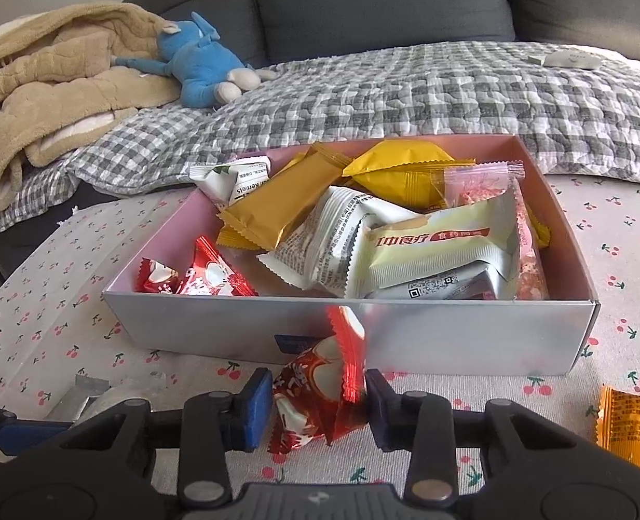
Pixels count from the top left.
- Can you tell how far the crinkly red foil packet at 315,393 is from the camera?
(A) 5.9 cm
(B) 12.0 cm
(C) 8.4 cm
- B
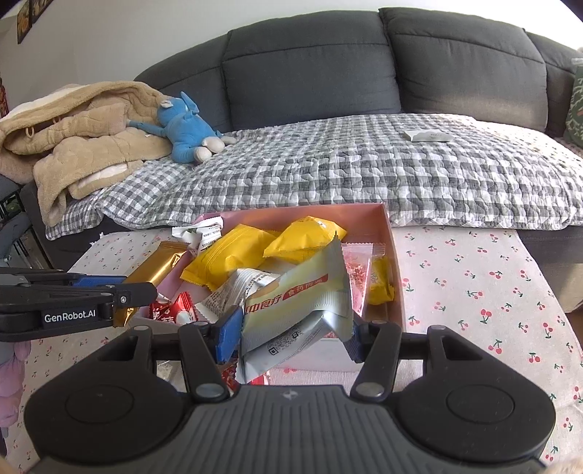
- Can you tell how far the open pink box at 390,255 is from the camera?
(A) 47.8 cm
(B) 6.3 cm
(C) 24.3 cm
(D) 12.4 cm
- C
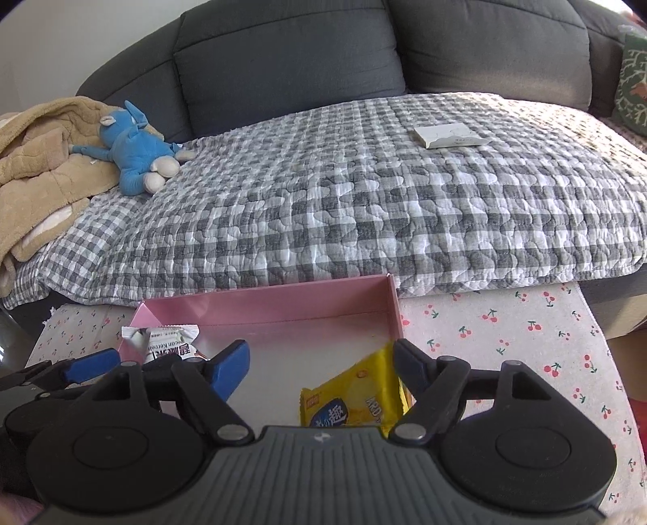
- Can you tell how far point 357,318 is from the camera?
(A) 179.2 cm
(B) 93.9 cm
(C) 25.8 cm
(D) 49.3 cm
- C
